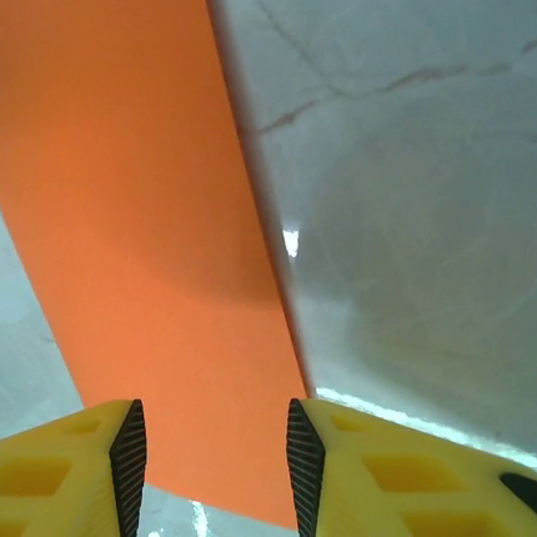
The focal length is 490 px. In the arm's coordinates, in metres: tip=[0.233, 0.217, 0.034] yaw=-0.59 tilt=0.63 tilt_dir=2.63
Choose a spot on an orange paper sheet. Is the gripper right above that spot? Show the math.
Orange paper sheet: pixel (73, 44)
Where the gripper would land: (279, 351)
Gap right in the image ≈ -0.054 m
Gap up in the image ≈ 0.061 m
Image right, in the arm's axes = (cos(yaw), sin(yaw)) = (cos(-0.59), sin(-0.59)) = (0.831, -0.556)
Image up, in the arm's axes = (-sin(yaw), cos(yaw)) = (0.556, 0.831)
Move = gap right × image right + gap up × image up = -0.054 × (0.831, -0.556) + 0.061 × (0.556, 0.831) = (-0.011, 0.081) m
Target = tip + move = (0.233, 0.217) + (-0.011, 0.081) = (0.222, 0.298) m
Distance to move = √((-0.011)² + 0.081²) = 0.082 m
Lined up (within 0.02 m)? 0.082 ≥ 0.02, so no
